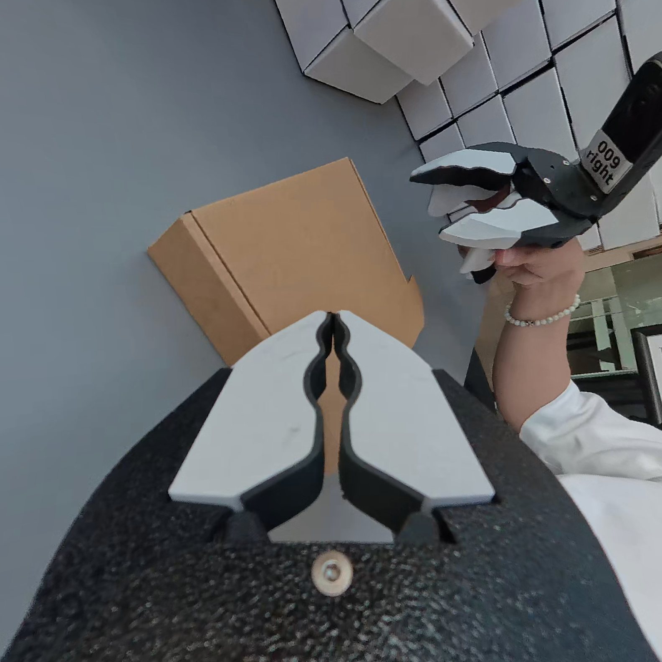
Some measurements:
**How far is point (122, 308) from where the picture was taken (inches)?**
Its depth is about 5.9 in.

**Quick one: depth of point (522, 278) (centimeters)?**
Looks like 32.9 cm.

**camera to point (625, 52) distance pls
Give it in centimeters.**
That's 34.2 cm.

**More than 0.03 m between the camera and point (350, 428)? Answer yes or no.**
yes

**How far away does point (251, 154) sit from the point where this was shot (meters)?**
About 0.233 m.

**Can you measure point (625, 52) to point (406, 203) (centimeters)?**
Straight line: 24.8 cm.

